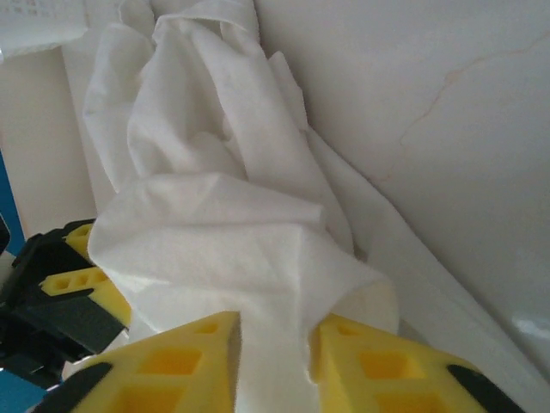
[INFO] estimated depth of the shirt at (215, 232) (cm): 11.3
[INFO] spatial distance the shirt at (215, 232) to point (498, 48) (cm): 10.3
[INFO] distance from point (376, 155) to point (144, 348) (cm): 11.0
[INFO] point (498, 48) depth estimate (cm): 9.9
[INFO] camera-to-point (192, 268) distance (cm): 11.4
